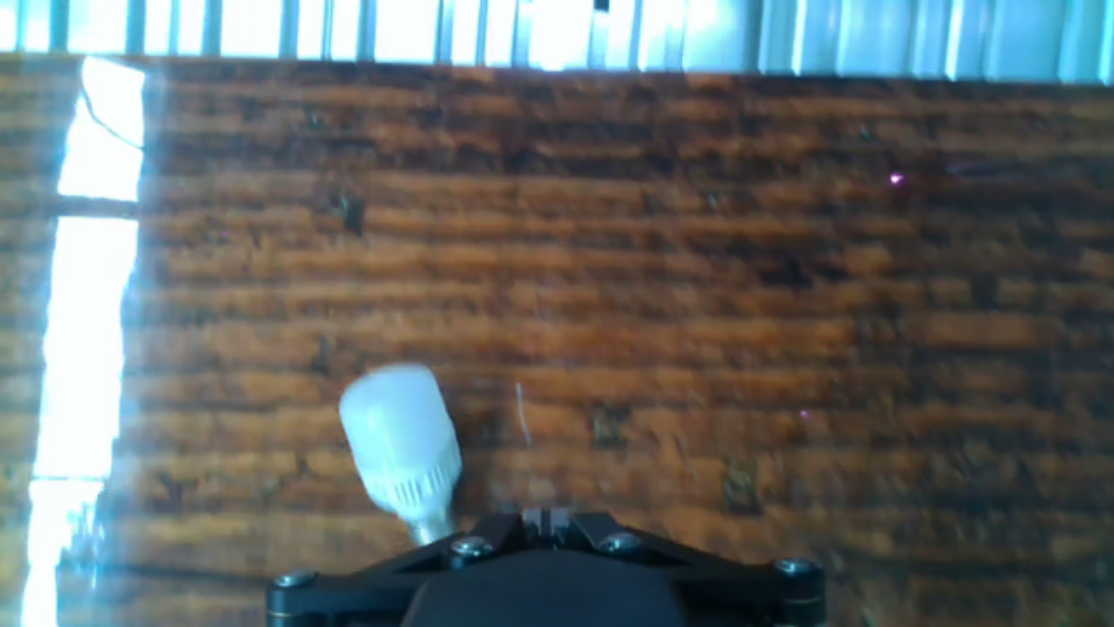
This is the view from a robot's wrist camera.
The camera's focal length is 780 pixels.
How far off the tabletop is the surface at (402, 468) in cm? It's 6.8 centimeters up.
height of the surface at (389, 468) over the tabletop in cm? Its height is 6.9 centimeters.
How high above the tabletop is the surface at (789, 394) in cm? Its height is 0.0 centimeters.
